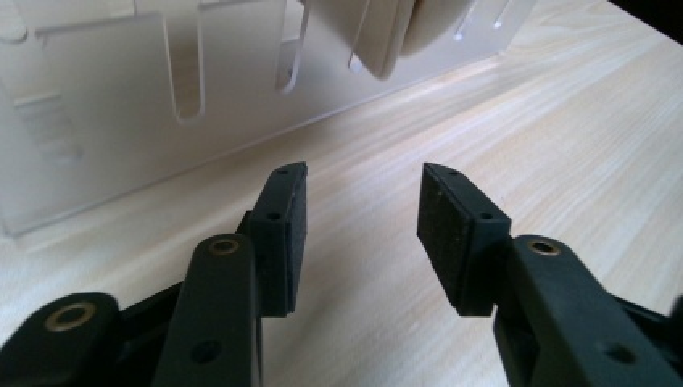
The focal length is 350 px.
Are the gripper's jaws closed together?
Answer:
No, there is an open gap between the two jaws.
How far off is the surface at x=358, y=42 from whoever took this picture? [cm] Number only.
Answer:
14.6
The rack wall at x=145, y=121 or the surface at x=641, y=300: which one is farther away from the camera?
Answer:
surface at x=641, y=300
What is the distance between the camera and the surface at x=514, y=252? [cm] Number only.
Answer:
7.2
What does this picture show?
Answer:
It shows an open black gripper over a pale wood-grain surface, facing a translucent slotted panel.
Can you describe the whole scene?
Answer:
Two black gripper jaws reach in from the bottom of the view, held apart over a light surface with a wood-grain pattern. Behind them stands a translucent, whitish panel with slots cut into it, and a beige, rounded piece sits in or behind it near the top. The top right corner is dark.
